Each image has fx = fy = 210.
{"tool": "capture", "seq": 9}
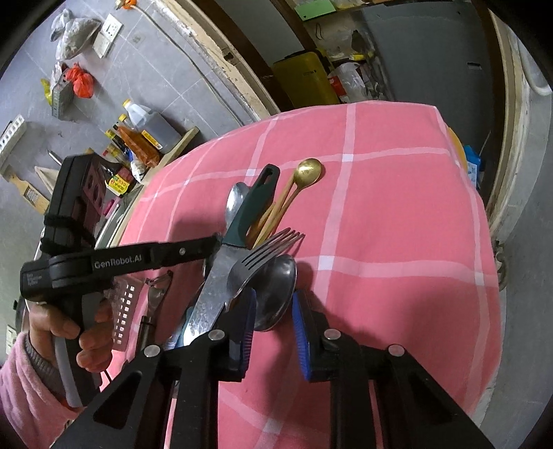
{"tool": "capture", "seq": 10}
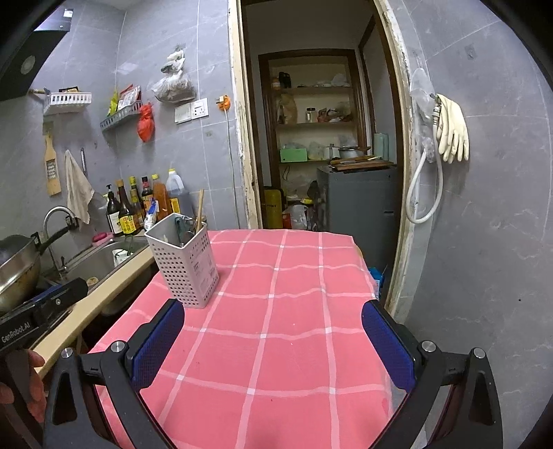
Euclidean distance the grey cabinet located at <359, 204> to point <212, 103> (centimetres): 96.3
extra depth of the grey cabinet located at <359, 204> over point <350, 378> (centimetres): 95.2
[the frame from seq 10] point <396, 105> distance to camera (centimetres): 68.1
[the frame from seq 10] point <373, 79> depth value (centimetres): 121.8
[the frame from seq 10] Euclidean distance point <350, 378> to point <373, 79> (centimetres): 195.2
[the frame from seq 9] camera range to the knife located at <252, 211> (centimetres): 18.5
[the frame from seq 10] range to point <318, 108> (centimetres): 179.0
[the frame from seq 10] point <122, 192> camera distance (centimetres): 76.7
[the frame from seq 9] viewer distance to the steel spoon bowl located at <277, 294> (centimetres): 12.3
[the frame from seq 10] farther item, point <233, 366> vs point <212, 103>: point <212, 103>
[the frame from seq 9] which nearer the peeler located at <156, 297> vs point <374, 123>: point <374, 123>
